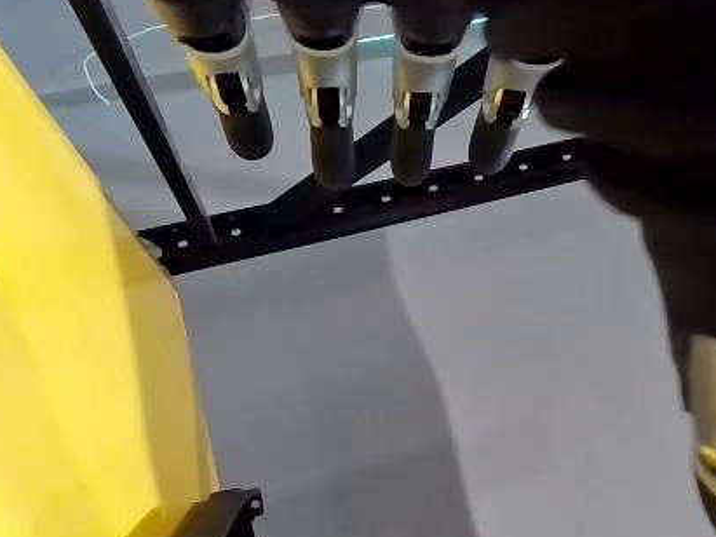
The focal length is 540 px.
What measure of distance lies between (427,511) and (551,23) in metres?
0.622

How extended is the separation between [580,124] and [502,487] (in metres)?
0.608

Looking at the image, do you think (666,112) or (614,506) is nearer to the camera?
(666,112)

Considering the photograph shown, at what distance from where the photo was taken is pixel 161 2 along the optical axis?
0.088 meters

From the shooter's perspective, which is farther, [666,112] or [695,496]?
[695,496]

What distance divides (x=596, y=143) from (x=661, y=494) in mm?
671

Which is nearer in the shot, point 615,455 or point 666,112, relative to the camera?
point 666,112

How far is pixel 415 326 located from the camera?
67.3cm

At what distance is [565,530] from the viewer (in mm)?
594

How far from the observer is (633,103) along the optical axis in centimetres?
7.1

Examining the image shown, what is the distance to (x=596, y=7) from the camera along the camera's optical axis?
0.065 m

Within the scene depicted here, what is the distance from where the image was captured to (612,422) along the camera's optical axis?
628 mm

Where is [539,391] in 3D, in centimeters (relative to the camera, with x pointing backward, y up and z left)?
(-64.0, -14.8, -21.8)

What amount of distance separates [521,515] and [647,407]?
0.652ft

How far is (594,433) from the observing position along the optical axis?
62.4 cm

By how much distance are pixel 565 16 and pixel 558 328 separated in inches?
25.31

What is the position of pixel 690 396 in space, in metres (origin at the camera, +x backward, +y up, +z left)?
(-0.136, -0.033, -0.085)

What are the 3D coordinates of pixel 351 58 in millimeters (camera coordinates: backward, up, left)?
(-142, 51, 2)

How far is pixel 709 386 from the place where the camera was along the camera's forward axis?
126 mm

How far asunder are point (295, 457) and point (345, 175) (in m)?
0.517

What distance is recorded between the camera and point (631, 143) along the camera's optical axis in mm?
77
